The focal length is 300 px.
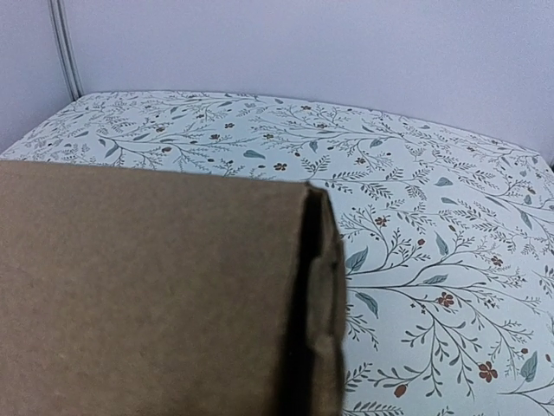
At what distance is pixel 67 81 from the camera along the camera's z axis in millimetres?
620

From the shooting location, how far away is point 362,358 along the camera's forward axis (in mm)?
191

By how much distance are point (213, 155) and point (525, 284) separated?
0.41 meters

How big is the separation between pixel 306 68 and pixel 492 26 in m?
0.35

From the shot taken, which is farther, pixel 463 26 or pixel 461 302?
pixel 463 26

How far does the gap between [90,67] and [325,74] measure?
1.966 ft

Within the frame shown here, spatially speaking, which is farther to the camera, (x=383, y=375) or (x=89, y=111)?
(x=89, y=111)

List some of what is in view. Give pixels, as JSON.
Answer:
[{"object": "doubled cardboard wall", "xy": [147, 295]}]

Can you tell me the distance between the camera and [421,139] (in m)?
0.44

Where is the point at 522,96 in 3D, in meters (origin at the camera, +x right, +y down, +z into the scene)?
(0.453, -0.203, 0.390)

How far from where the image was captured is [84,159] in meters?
0.40

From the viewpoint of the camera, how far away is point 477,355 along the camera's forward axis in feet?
0.59

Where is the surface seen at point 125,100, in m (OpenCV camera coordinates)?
(-0.347, -0.241, 0.579)

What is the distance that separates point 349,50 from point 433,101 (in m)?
0.18

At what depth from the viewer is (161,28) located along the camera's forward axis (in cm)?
50.6

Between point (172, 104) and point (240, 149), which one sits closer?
point (240, 149)

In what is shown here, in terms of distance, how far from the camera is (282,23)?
454 millimetres

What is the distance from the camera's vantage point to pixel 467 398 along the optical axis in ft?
0.51
